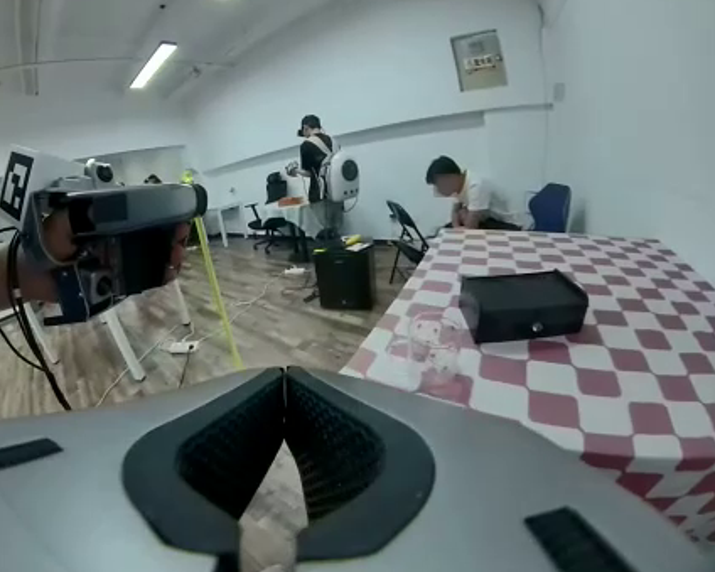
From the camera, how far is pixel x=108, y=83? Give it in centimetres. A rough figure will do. around 210 centimetres
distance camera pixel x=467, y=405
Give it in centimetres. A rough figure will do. around 40 centimetres
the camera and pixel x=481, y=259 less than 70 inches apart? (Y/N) Y
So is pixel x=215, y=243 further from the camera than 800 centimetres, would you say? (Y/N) N
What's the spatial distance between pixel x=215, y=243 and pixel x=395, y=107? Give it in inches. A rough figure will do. around 155 inches
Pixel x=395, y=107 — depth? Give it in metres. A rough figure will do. around 2.43 metres
